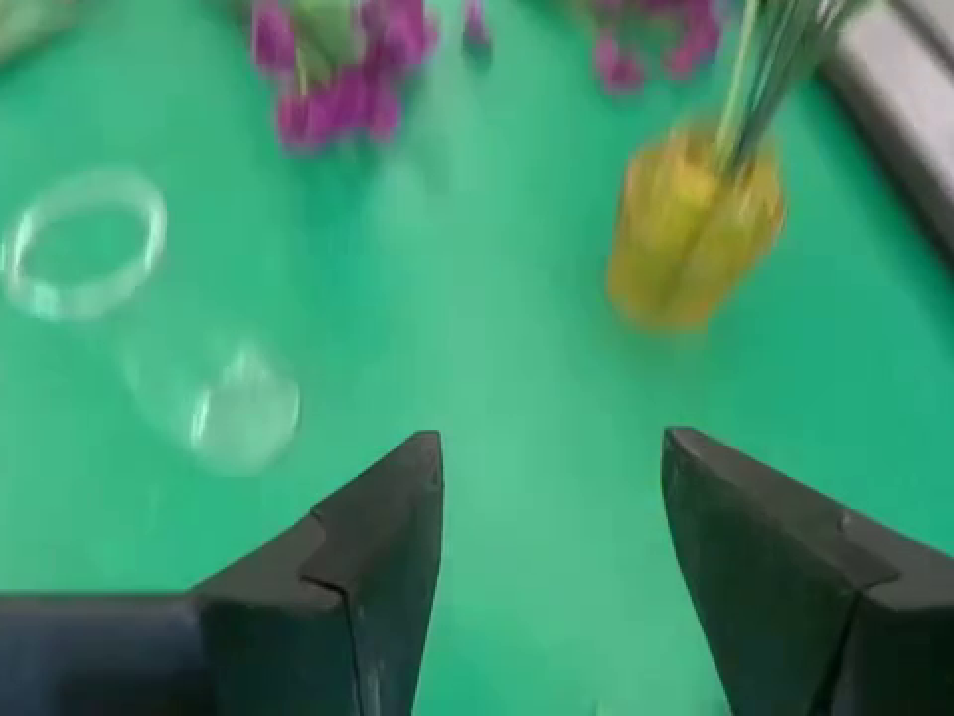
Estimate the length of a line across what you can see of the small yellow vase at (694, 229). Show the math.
Actual size ≈ 6.8 cm
Edge pixels: (619, 217), (772, 243)
Apparent size = sqrt((772 - 619)^2 + (243 - 217)^2) = 155 px
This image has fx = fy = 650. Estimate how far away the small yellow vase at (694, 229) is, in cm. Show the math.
Distance = focal length * actual size / apparent size = 650 * 6.8 / 155 = 28.5 cm
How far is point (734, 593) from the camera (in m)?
0.080
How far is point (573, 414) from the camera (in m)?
0.313
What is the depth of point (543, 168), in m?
0.378
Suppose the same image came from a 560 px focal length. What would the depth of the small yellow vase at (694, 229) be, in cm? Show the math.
Distance = focal length * actual size / apparent size = 560 * 6.8 / 155 = 24.6 cm
